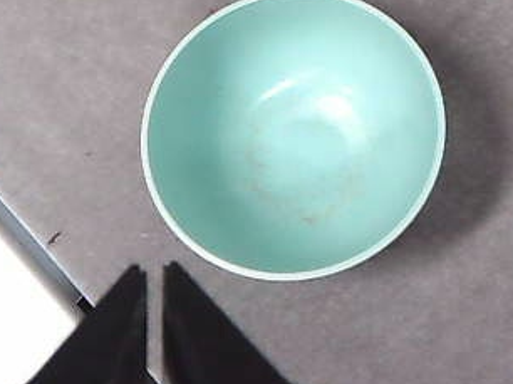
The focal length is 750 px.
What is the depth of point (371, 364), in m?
0.313
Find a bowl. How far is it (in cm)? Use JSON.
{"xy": [295, 119], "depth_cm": 34.8}
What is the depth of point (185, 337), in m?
0.094
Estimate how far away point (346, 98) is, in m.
0.338
